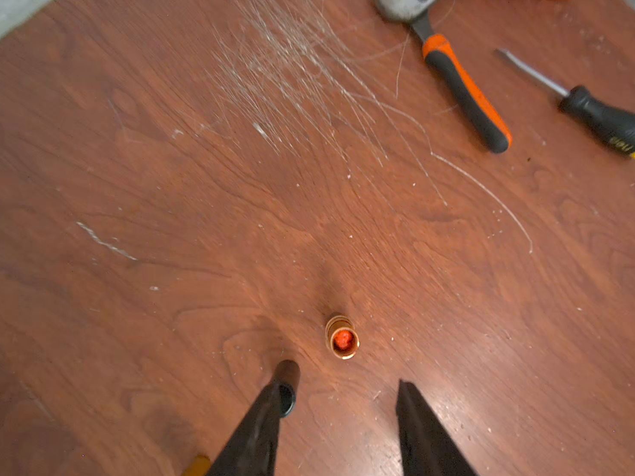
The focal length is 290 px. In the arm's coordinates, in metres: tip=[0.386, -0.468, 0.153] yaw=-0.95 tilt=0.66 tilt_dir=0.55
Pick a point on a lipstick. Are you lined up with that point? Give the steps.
Lipstick: at (342, 338)
Spot straight below the gripper: (333, 343)
Error right in the image ≈ 0.006 m
Error up in the image ≈ 0.002 m
Image right, in the arm's axes = (cos(yaw), sin(yaw)) = (cos(-0.95), sin(-0.95)) = (0.582, -0.813)
Image up, in the arm's axes = (-sin(yaw), cos(yaw)) = (0.813, 0.582)
Move = error right × image right + error up × image up = 0.006 × (0.582, -0.813) + 0.002 × (0.813, 0.582) = (0.005, -0.004) m
Target = tip + move = (0.386, -0.468) + (0.005, -0.004) = (0.391, -0.472) m
Distance to move = √(0.005² + (-0.004)²) = 0.006 m
Lined up (within 0.02 m)? 0.006 < 0.02, so yes
